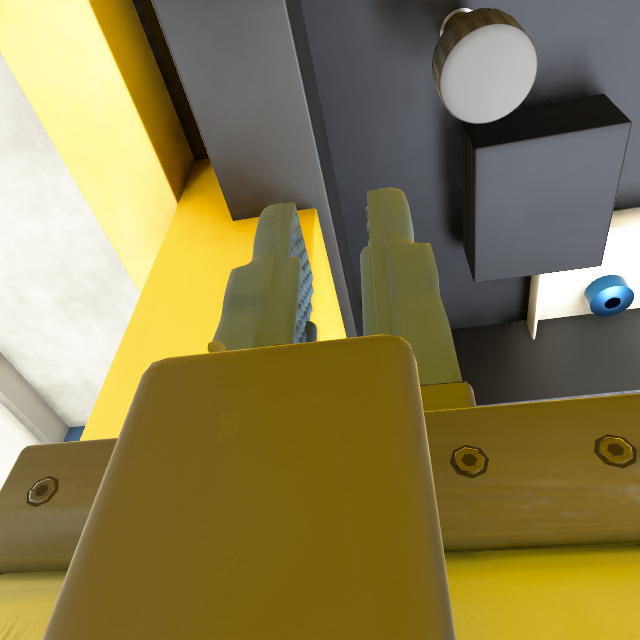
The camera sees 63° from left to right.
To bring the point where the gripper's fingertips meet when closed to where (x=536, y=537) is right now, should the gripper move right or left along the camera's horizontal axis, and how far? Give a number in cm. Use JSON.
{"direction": "right", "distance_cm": 1.9}

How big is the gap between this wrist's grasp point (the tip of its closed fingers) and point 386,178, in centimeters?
28.2

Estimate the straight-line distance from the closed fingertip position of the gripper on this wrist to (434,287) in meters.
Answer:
0.054

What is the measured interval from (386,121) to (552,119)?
11.5 centimetres

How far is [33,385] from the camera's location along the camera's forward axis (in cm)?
205.5

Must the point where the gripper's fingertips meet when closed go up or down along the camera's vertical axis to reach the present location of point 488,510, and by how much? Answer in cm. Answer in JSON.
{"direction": "down", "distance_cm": 4.8}

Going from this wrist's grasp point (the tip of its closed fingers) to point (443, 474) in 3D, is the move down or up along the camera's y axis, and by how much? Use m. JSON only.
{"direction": "down", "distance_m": 0.045}

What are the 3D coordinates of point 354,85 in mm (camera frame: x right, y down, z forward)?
(25, -167, 370)

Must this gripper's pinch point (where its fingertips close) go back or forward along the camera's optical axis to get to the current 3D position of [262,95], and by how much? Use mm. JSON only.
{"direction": "forward", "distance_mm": 147}

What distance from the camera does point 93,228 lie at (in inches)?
60.36

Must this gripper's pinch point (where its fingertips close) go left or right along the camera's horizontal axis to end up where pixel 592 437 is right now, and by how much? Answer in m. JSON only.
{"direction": "right", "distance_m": 0.030}

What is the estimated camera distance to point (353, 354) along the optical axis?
0.180 feet

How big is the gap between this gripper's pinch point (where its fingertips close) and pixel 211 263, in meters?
0.190

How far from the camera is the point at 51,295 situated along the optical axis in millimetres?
1721

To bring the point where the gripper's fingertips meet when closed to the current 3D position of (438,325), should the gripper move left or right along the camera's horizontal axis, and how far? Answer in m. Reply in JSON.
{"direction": "right", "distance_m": 0.017}

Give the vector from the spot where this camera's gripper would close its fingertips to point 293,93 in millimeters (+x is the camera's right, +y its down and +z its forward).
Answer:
(-21, -107, 146)

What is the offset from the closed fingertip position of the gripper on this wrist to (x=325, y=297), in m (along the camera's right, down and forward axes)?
(-0.002, 0.010, 0.188)

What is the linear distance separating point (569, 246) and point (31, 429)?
2.183m

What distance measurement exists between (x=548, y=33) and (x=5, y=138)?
142.1cm

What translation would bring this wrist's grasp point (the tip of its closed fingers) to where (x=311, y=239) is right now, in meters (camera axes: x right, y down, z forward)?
(-0.011, -0.026, 0.171)
